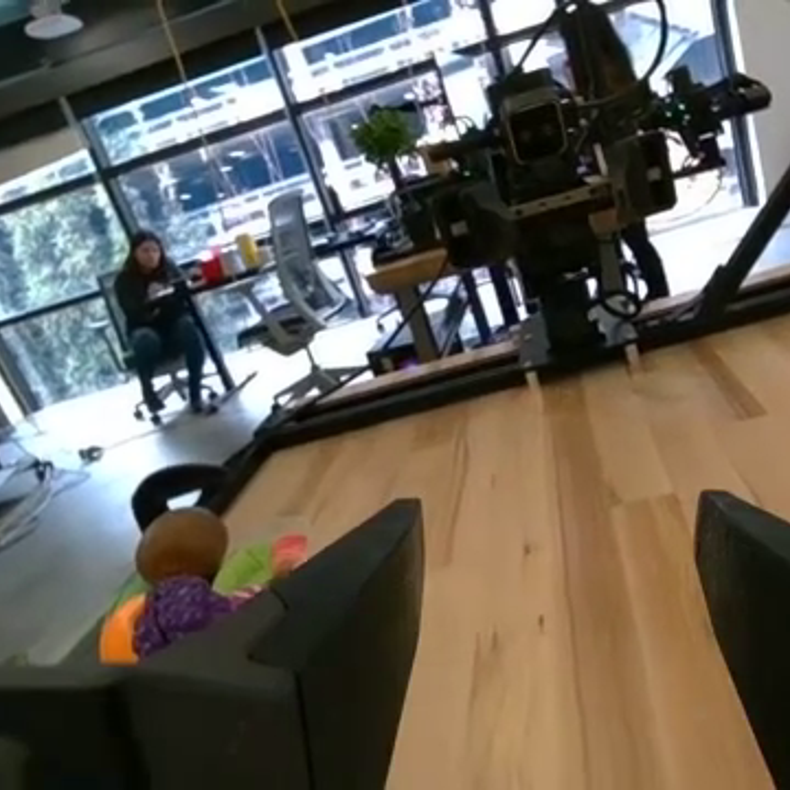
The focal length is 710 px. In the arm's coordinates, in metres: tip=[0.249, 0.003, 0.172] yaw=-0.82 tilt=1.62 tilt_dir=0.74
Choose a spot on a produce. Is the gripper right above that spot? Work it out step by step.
Produce: pixel (187, 591)
Spot straight below the gripper: below the picture
Offset right in the picture ≈ -0.198 m
Offset up in the picture ≈ 0.215 m
Picture right, in the arm's axes = (cos(yaw), sin(yaw)) = (cos(-0.82), sin(-0.82)) = (0.682, -0.731)
Picture up, in the arm's axes = (-sin(yaw), cos(yaw)) = (0.731, 0.682)
Move = offset right · picture right + offset up · picture up = -0.198 · (0.682, -0.731) + 0.215 · (0.731, 0.682) = (0.022, 0.291) m
New position = tip + move = (0.249, 0.003) + (0.022, 0.291) = (0.271, 0.294) m
Length of the move = √(0.022² + 0.291²) = 0.292 m
Lined up (within 0.02 m)? 0.292 ≥ 0.02, so no
